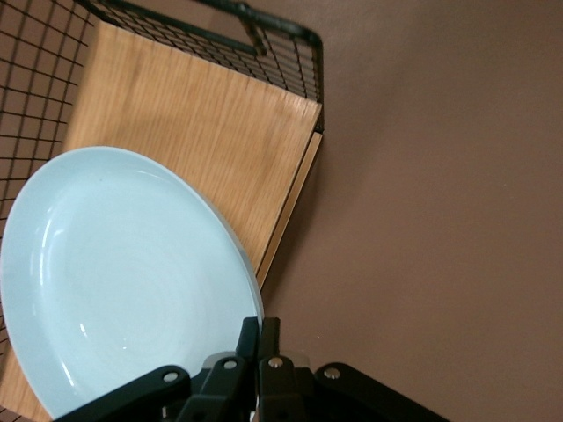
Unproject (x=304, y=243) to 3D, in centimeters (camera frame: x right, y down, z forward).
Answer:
(2.3, 3.4, 37.6)

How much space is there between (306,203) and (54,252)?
23.7 centimetres

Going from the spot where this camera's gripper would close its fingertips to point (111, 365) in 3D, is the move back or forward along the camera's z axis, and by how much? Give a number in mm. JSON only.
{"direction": "forward", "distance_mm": 35}

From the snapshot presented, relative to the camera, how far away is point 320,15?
345mm

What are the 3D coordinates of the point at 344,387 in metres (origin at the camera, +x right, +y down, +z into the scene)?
(0.018, 0.053, 0.102)

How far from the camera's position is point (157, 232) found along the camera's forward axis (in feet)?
0.578

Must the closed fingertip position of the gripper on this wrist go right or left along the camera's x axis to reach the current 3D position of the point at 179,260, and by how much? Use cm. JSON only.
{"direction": "left", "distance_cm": 4.3}

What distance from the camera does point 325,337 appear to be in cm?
38.7

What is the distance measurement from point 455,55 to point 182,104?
0.921 feet

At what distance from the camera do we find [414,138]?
349 millimetres

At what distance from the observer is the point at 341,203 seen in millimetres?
366

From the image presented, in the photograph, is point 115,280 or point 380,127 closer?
point 115,280

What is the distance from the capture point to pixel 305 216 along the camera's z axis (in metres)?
0.371

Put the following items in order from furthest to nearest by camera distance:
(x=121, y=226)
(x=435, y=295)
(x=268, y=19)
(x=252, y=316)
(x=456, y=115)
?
(x=435, y=295) > (x=456, y=115) > (x=121, y=226) > (x=252, y=316) > (x=268, y=19)

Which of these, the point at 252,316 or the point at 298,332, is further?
the point at 298,332

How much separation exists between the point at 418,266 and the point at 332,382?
0.291 m

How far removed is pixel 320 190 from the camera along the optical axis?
14.42 inches

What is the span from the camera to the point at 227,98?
0.202 metres

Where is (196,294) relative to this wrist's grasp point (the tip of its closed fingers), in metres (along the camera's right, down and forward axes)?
(-0.034, -0.017, 0.012)

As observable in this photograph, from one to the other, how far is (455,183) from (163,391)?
338 millimetres

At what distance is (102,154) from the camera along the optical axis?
0.166m

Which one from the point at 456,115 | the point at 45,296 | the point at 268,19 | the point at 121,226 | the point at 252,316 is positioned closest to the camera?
the point at 268,19

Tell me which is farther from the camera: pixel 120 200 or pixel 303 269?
pixel 303 269

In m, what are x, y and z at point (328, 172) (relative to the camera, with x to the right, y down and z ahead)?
(0.048, -0.042, 0.363)

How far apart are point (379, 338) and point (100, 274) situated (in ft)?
0.989

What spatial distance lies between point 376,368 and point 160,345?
0.281m

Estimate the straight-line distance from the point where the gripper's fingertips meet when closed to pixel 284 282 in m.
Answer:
0.221
